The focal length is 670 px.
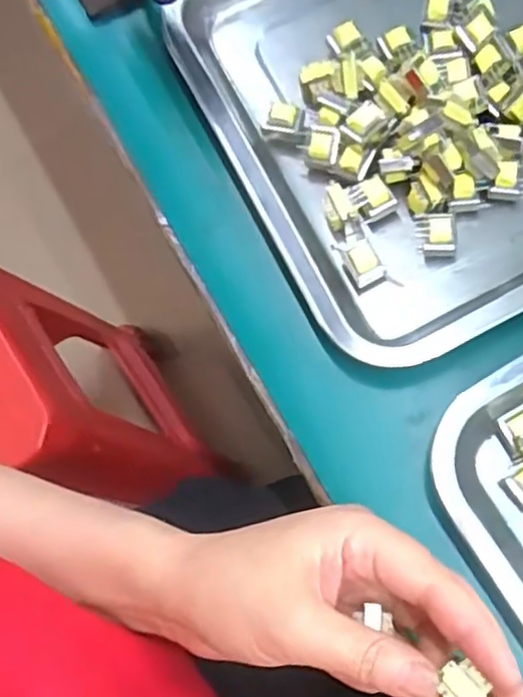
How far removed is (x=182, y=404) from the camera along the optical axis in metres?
1.12

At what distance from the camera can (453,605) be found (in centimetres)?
21.9

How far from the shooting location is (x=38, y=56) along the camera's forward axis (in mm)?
1641

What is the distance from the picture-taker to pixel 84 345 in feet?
3.77

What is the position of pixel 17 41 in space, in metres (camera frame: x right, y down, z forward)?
(-0.488, -0.638, 1.672)

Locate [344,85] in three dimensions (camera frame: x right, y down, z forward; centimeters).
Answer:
(4.9, -13.3, 36.4)

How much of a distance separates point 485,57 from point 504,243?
10.0 centimetres

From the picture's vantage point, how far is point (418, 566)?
0.23m

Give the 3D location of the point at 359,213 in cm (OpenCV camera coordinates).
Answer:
(5.5, -6.7, 35.1)

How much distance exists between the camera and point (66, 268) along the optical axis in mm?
2081

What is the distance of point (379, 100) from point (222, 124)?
0.269 feet

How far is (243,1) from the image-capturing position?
40.5 cm

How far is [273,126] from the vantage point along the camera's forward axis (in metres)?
0.38

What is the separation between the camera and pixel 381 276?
342 mm
